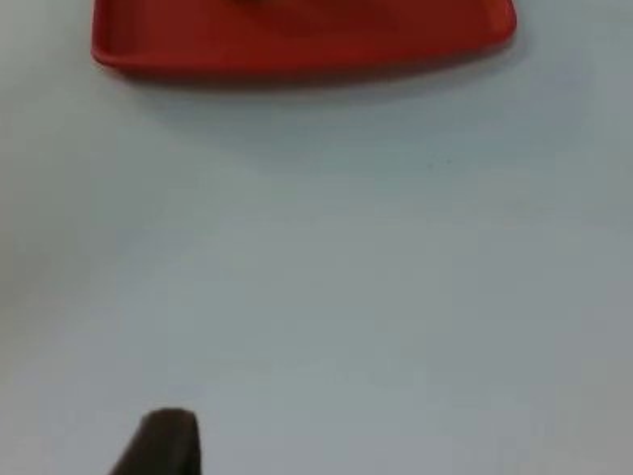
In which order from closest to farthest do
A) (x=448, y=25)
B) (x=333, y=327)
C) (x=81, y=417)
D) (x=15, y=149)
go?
(x=81, y=417), (x=333, y=327), (x=15, y=149), (x=448, y=25)

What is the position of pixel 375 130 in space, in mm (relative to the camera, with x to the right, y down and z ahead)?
(33, -60, 554)

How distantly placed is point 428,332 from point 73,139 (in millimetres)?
230

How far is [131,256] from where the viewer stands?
49.7 cm

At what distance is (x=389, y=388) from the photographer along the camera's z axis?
0.449 m

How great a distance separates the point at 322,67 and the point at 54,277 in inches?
7.48

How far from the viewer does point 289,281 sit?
1.597ft

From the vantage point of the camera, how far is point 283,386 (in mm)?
449

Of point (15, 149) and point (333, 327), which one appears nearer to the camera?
point (333, 327)

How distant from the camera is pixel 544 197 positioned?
0.521 meters

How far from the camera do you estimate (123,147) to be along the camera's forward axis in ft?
1.791

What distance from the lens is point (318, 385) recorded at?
45.0cm

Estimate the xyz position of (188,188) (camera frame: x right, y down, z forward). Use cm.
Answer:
(-6.9, -2.7, 52.6)

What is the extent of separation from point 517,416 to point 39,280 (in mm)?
237

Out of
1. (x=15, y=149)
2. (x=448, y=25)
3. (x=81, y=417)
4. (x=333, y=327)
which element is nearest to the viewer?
(x=81, y=417)

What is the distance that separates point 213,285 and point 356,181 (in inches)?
3.93

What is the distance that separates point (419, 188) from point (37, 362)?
21.5cm

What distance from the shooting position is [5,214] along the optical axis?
515mm

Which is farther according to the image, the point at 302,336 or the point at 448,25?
the point at 448,25

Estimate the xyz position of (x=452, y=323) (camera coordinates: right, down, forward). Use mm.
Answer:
(64, 41, 471)

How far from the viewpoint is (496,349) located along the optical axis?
46.2 cm

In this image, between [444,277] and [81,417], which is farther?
[444,277]

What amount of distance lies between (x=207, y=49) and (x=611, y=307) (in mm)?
279
